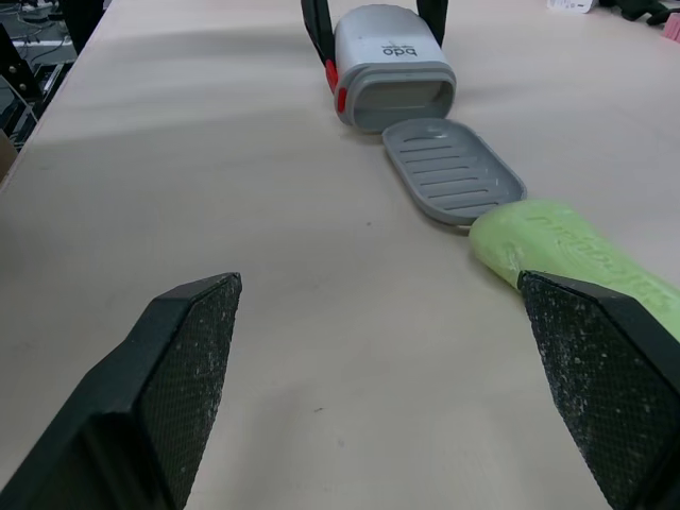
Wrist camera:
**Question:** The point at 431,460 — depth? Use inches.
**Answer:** Depth: 4.7 in.

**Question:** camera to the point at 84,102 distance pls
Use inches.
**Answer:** 11.8 in.

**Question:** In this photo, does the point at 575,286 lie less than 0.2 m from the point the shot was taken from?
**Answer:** Yep.

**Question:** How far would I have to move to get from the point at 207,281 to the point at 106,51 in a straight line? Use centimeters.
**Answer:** I'd say 38.2 cm.

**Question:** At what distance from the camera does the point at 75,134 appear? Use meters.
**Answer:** It's about 0.266 m away.

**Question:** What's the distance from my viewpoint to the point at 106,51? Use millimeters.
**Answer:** Maybe 372 mm.

